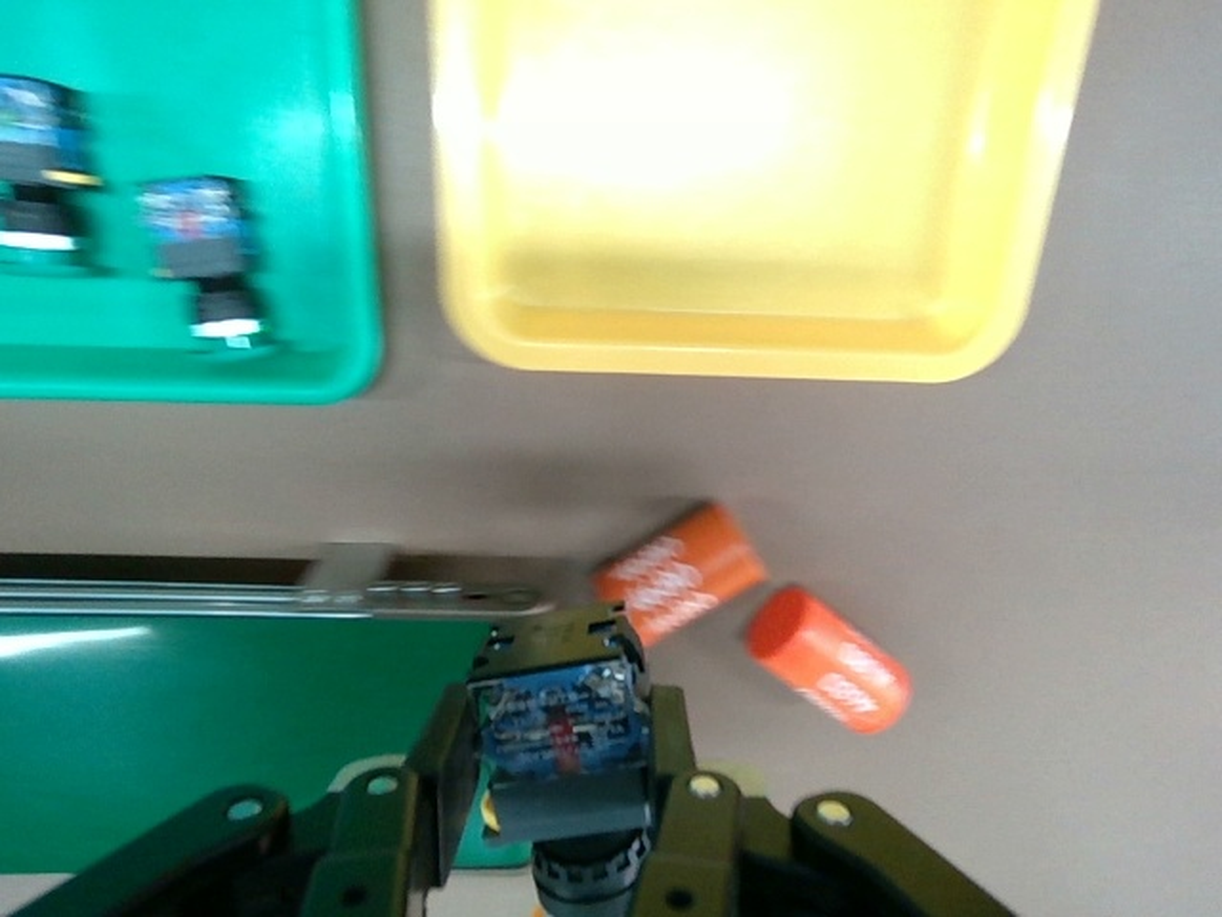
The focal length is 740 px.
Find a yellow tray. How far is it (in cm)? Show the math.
Position in the image: (799, 190)
Endpoints: (440, 191), (1053, 191)
Span in the image = 1053 − 440 = 613 px
True span ≈ 26.8 cm
Depth = focal length × true span / span in the image = 740 × 26.8 / 613 = 32.4 cm
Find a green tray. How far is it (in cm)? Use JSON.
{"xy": [222, 86], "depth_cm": 31.6}
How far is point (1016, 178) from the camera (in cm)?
32.6
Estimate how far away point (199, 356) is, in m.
0.348
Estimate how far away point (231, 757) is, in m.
0.353
